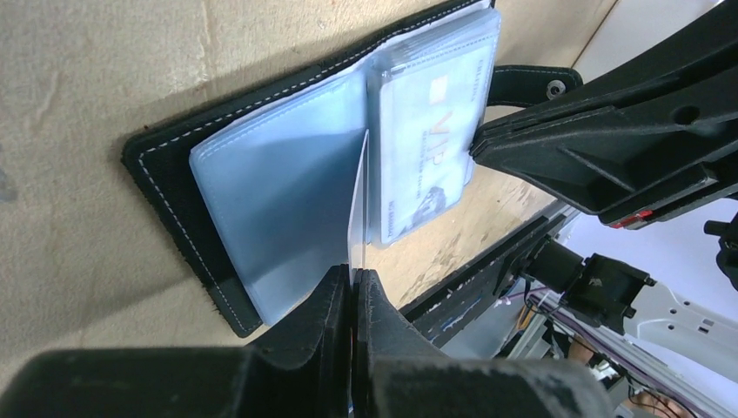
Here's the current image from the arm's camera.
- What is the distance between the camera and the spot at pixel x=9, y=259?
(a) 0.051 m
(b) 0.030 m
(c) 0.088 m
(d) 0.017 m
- c
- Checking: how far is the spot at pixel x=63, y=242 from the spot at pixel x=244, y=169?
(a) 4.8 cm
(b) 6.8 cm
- a
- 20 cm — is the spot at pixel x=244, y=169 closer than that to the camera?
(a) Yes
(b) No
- a
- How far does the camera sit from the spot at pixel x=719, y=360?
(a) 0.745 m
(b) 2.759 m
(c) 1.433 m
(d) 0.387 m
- d
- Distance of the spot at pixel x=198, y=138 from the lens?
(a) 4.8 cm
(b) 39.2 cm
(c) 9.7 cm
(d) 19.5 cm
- c
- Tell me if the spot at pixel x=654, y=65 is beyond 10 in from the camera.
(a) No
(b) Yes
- a
